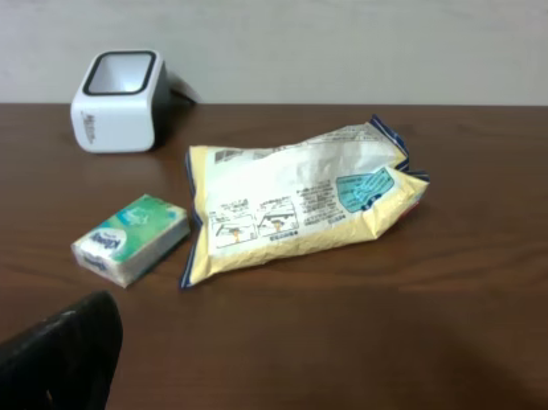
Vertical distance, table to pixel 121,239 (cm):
3
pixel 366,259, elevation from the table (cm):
0
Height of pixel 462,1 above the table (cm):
14
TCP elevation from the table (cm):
16
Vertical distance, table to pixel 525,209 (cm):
0
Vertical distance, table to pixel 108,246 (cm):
3
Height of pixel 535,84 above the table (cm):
3
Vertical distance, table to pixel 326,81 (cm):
3
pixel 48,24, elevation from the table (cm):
11
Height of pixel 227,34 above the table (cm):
10
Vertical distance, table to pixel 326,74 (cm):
4
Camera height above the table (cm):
24
